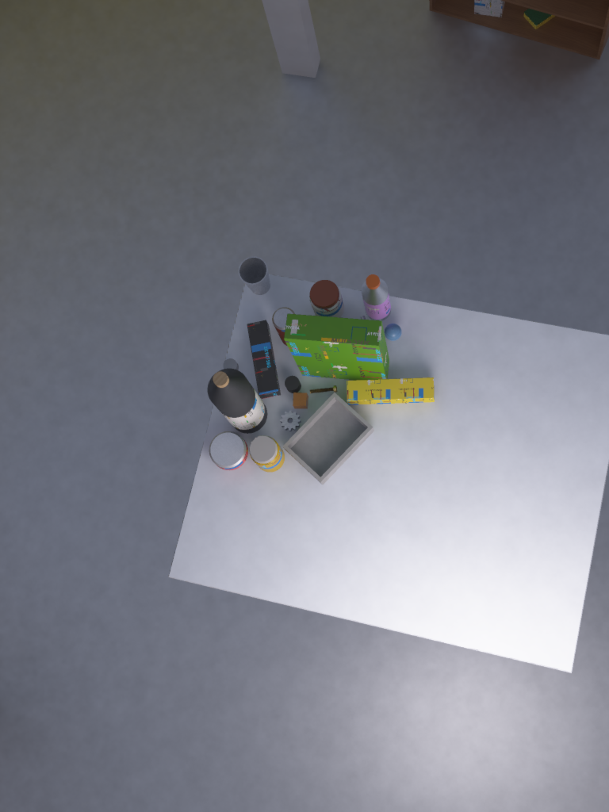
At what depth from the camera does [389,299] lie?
7.850 ft

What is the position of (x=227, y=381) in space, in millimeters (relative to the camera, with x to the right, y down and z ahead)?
(-155, -50, 2129)

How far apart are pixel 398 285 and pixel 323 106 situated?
70.7 centimetres

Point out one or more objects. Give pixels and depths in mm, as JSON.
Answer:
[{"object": "ball", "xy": [392, 331], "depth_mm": 2391}]

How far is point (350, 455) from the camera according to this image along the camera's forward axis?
2.369m

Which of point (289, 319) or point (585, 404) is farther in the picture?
point (585, 404)

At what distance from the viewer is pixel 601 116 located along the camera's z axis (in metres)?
3.493

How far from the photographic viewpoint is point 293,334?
2.164m

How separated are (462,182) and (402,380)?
135.9cm

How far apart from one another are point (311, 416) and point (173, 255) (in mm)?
1396

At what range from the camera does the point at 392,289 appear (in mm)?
3444

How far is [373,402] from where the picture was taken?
2381 millimetres

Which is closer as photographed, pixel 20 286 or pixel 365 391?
pixel 365 391

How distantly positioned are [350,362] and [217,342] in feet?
4.152

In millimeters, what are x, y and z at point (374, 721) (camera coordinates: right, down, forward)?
(207, 931, 3125)

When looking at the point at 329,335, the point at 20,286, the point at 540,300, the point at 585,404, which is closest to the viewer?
the point at 329,335

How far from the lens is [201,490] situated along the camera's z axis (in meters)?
2.401

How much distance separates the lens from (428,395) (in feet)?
7.701
